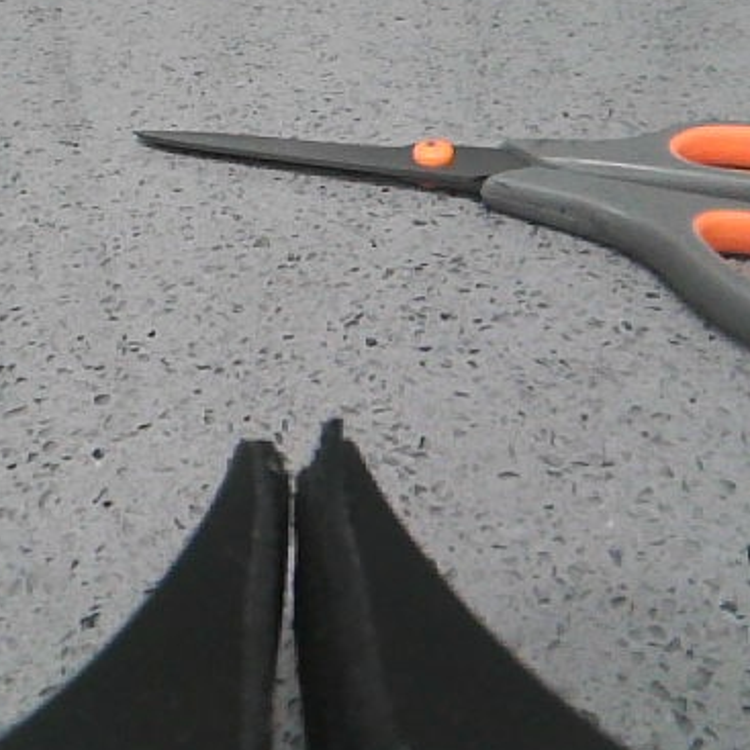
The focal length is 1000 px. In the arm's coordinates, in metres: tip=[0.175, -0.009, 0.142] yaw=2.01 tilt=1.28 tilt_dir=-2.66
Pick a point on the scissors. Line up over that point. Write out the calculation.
Scissors: pixel (622, 186)
Spot straight below the gripper: (317, 704)
Error right in the image ≈ 0.071 m
Error up in the image ≈ 0.116 m
Image right, in the arm's axes = (cos(yaw), sin(yaw)) = (cos(2.01), sin(2.01)) = (-0.425, 0.905)
Image up, in the arm's axes = (-sin(yaw), cos(yaw)) = (-0.905, -0.425)
Move = error right × image right + error up × image up = 0.071 × (-0.425, 0.905) + 0.116 × (-0.905, -0.425) = (-0.135, 0.015) m
Goal = tip + move = (0.175, -0.009) + (-0.135, 0.015) = (0.040, 0.006) m
Distance to move = √((-0.135)² + 0.015²) = 0.136 m
Already lined up (within 0.02 m)? 0.136 ≥ 0.02, so no
